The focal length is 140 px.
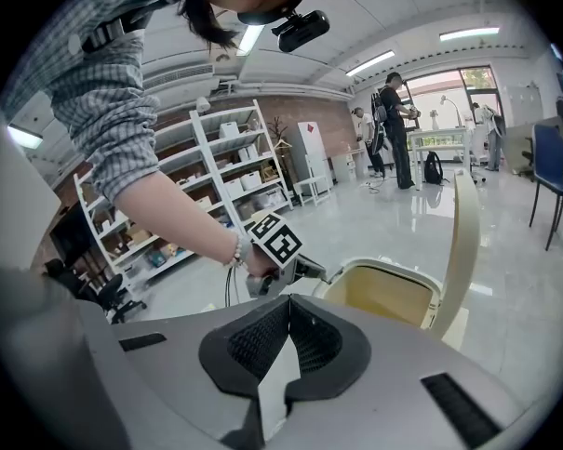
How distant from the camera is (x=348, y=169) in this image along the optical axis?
10.889 ft

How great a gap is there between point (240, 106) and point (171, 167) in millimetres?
1819

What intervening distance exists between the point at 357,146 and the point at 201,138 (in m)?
4.857

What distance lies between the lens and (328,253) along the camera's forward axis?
3.602 ft

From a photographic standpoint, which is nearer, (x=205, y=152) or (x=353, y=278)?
(x=353, y=278)

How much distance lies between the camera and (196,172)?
2230mm

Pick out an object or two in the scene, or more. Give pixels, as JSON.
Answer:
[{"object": "bin", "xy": [390, 289]}, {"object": "lid", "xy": [465, 237]}]

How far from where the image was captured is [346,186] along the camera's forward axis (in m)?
2.945

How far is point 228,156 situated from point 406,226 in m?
2.816

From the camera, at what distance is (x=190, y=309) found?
102.9 centimetres

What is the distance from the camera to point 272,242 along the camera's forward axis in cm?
23.7

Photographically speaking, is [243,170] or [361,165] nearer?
[243,170]

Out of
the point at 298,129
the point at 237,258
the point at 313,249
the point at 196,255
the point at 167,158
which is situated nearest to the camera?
the point at 237,258

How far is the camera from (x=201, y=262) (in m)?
1.809

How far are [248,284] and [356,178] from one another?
4010 millimetres

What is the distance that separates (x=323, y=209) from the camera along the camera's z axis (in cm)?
205.9

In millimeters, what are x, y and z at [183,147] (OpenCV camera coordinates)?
(-1707, -1359, 2038)

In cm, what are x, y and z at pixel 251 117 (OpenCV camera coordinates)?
(-56.4, -198.8, 225.0)
